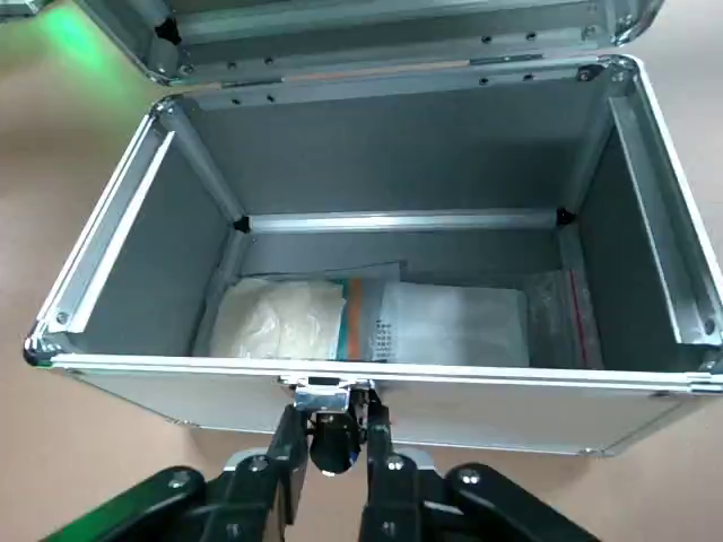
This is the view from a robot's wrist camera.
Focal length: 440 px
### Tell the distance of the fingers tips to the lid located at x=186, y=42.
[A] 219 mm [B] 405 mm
[A]

